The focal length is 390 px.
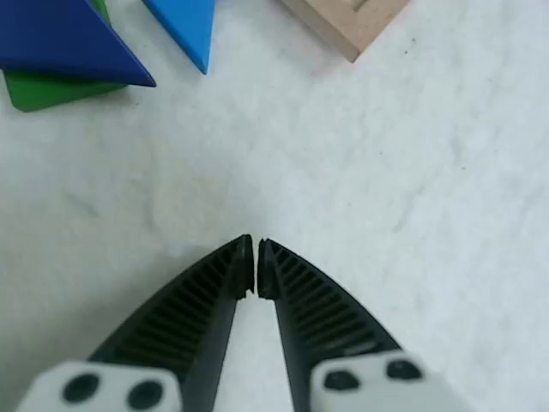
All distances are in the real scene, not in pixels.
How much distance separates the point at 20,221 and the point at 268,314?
0.09 m

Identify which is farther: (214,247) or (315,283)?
(214,247)

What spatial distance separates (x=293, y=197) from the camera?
0.478ft

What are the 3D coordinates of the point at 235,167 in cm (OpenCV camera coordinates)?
(-1.8, -1.4, 14.4)

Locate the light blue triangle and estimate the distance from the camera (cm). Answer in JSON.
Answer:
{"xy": [184, 24], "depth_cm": 13.4}

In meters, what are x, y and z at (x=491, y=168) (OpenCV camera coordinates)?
(0.083, -0.015, 0.154)

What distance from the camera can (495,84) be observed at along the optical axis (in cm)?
15.6

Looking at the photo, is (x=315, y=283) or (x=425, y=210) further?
(x=425, y=210)

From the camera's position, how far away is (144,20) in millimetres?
140

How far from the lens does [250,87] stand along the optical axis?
146 mm

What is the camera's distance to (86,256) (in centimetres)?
13.6

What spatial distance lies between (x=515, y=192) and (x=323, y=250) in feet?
0.27

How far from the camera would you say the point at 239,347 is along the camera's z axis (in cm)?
14.1

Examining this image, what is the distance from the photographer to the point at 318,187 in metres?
0.15

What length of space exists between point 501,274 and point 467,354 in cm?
3.4

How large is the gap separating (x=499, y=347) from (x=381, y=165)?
8.5cm

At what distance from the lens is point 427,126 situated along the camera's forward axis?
152 mm

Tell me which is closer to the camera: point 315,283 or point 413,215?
point 315,283
